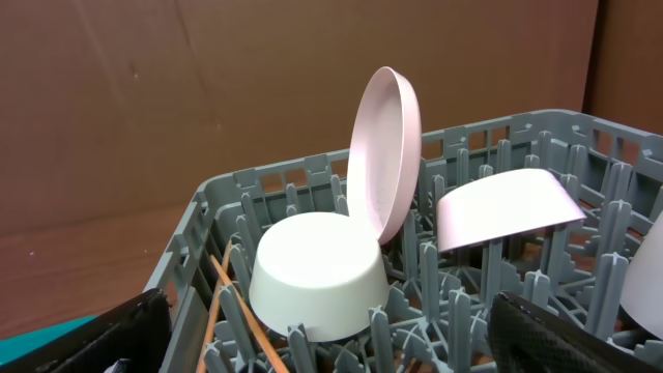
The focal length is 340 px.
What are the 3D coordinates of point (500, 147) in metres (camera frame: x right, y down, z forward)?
(0.215, -0.047, 0.418)

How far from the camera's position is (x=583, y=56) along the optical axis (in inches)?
22.65

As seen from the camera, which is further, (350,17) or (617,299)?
(350,17)

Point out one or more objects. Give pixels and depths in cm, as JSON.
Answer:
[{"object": "plate", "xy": [385, 150], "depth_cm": 38.7}]

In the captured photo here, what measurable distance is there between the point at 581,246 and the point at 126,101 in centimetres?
66.3

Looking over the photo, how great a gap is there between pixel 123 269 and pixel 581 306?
0.54 m

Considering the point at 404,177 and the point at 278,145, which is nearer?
the point at 404,177

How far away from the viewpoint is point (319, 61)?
55.5cm

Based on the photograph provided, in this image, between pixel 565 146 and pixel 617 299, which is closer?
pixel 617 299

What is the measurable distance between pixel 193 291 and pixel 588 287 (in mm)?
354

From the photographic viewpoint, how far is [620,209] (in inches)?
10.07

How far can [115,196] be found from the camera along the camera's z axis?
24.72 inches

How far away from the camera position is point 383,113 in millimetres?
389

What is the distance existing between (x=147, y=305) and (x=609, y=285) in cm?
26.4

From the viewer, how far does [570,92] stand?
60.0 centimetres

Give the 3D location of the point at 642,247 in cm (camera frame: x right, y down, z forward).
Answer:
(22.1, 4.4, 23.5)

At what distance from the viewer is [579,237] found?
0.35 m

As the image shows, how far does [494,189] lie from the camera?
25.6 centimetres
